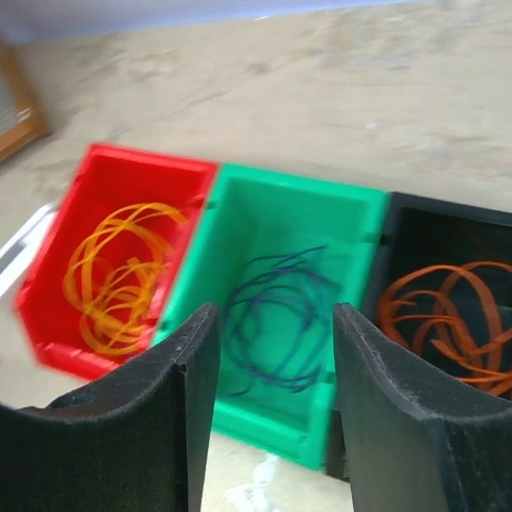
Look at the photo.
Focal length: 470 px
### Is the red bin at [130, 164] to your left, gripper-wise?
yes

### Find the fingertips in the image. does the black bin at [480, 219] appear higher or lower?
The black bin at [480, 219] is higher in the image.

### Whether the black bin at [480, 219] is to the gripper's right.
yes

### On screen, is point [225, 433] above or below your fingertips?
Point [225, 433] appears below the fingertips in the photo.

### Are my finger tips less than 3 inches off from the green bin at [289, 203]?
no

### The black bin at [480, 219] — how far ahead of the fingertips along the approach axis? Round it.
Still 11 centimetres.

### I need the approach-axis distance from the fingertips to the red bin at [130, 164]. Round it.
Close to 20 centimetres.

